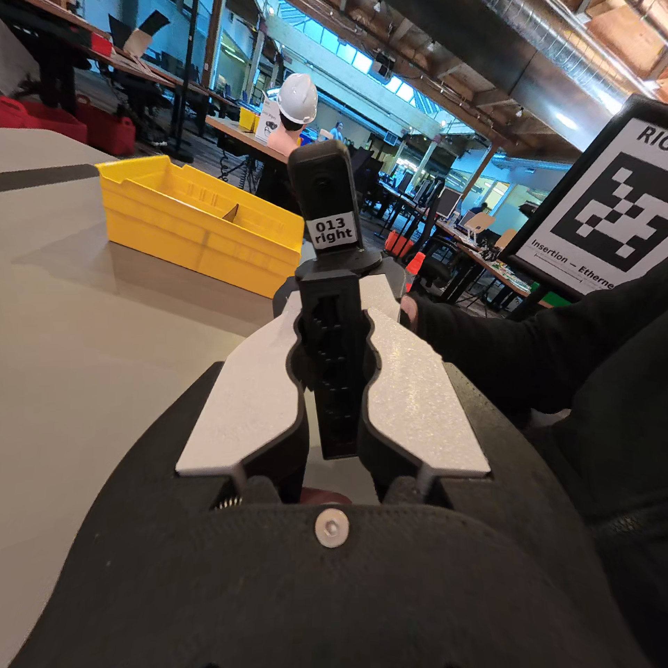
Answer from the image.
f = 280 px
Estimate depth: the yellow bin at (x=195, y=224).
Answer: roughly 15.8 inches
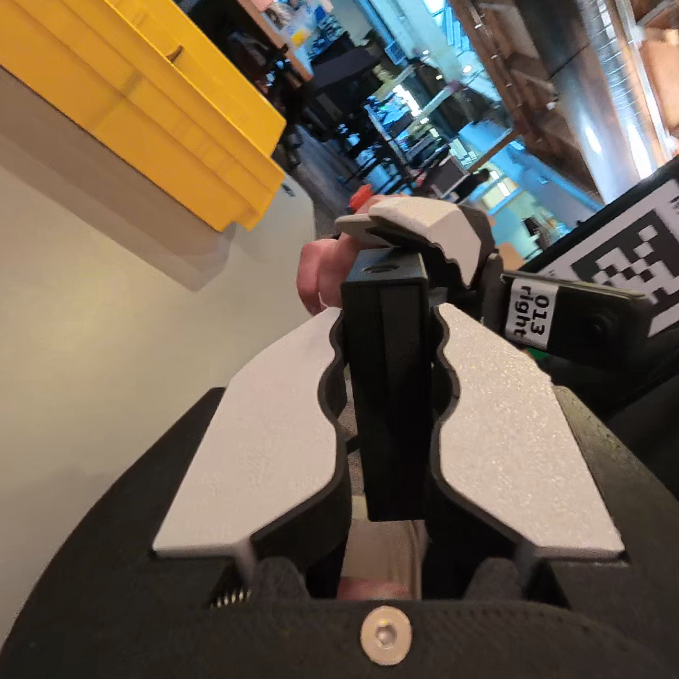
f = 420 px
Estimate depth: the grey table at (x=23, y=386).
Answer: roughly 9.0 inches
